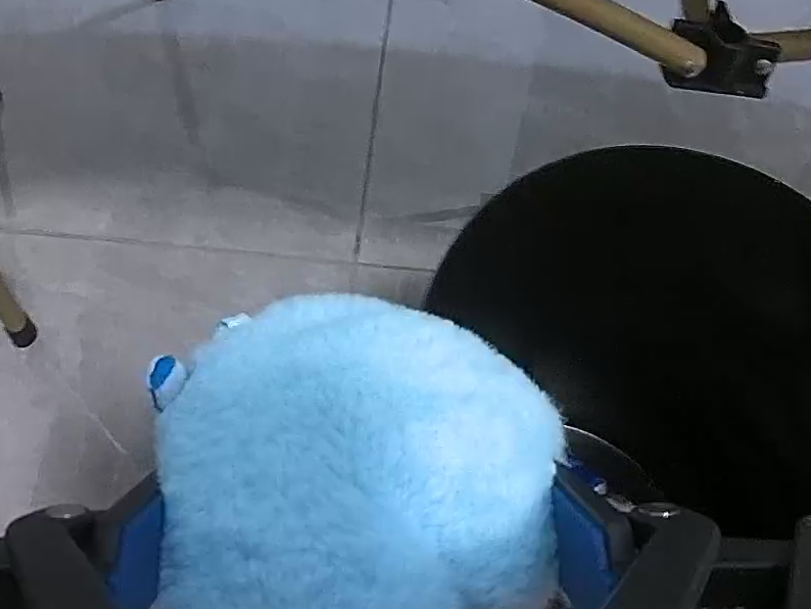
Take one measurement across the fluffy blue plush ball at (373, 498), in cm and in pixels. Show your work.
Real span ≈ 6.6 cm
Edge pixels: (161, 490), (552, 505)
Span in pixels = √((552 − 161)² + (505 − 490)²) = 391 px
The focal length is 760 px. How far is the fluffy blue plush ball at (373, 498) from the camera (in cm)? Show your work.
Distance = focal length × real span ÷ span in pixels = 760 × 6.6 ÷ 391 = 12.8 cm
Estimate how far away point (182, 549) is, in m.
0.116
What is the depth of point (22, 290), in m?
0.573
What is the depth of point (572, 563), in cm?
11.6
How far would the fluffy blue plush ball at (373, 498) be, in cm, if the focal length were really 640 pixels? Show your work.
Distance = focal length × real span ÷ span in pixels = 640 × 6.6 ÷ 391 = 10.8 cm
